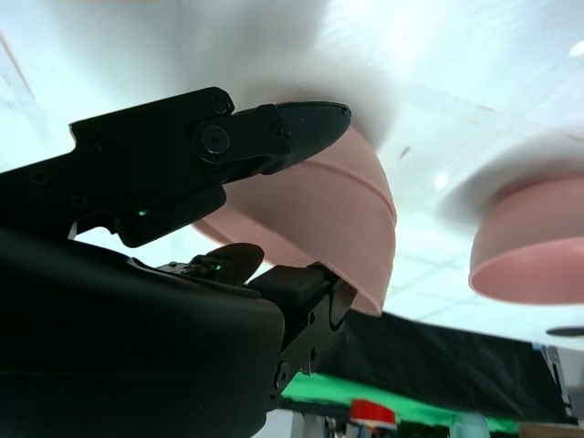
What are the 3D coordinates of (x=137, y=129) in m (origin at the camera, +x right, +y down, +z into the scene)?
(-0.034, -0.020, 0.077)

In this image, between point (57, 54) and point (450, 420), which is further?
point (450, 420)

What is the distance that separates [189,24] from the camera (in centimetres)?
17.2

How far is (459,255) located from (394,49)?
256 millimetres

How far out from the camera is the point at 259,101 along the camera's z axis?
0.21m

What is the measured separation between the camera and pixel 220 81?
0.20 meters

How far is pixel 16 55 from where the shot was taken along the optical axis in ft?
0.65

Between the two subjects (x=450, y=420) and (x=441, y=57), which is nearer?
(x=441, y=57)

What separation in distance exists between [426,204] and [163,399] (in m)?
0.27

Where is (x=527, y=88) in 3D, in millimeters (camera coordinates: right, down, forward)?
(122, -69, 186)

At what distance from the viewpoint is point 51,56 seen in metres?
0.20

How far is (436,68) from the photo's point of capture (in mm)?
181

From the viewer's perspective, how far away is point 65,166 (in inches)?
2.65

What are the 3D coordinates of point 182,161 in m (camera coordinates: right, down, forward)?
(-0.026, -0.014, 0.084)

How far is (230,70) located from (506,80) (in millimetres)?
145

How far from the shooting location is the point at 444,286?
0.44 meters

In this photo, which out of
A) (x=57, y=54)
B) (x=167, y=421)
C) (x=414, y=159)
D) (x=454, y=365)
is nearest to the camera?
(x=167, y=421)

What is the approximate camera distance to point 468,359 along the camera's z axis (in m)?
0.81

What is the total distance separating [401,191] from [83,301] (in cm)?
25.3

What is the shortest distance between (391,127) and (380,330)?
0.63 meters

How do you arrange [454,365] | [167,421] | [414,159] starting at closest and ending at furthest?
[167,421] → [414,159] → [454,365]

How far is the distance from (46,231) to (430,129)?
20.7 cm

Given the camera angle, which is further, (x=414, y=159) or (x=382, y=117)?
(x=414, y=159)
